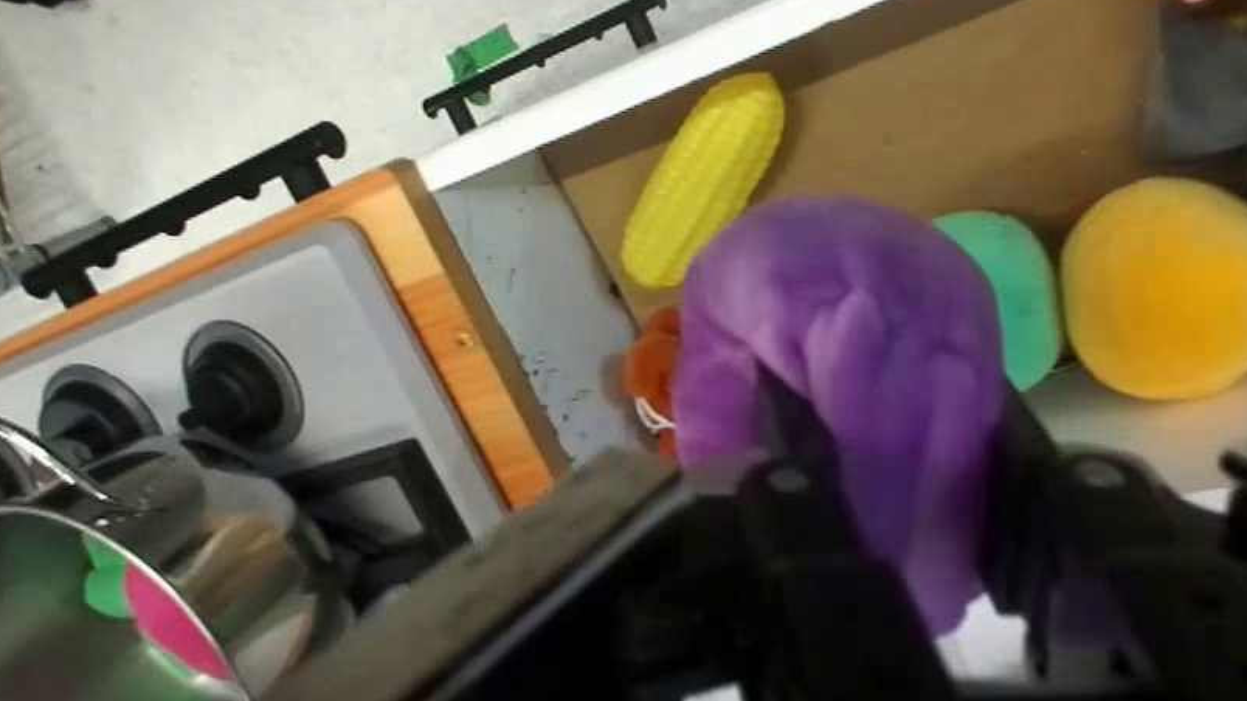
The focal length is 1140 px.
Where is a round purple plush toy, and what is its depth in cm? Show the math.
Position in the image: (836, 296)
Opposite edges: (672, 389), (994, 428)
Size in pixels = sqrt((994 - 672)^2 + (428 - 389)^2) = 324 px
True size ≈ 4.4 cm
Depth = focal length * true size / size in pixels = 1140 * 4.4 / 324 = 15.5 cm
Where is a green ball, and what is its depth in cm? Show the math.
Position in the image: (1001, 245)
Opposite edges: (977, 211), (1052, 368)
Size in pixels = sqrt((1052 - 977)^2 + (368 - 211)^2) = 174 px
True size ≈ 6.1 cm
Depth = focal length * true size / size in pixels = 1140 * 6.1 / 174 = 40.0 cm
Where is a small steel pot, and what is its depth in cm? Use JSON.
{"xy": [84, 692], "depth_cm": 40.5}
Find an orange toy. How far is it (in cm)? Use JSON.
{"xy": [650, 351], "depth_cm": 42.6}
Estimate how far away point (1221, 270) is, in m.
0.348
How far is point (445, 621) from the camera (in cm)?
10.1
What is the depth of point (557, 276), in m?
0.436
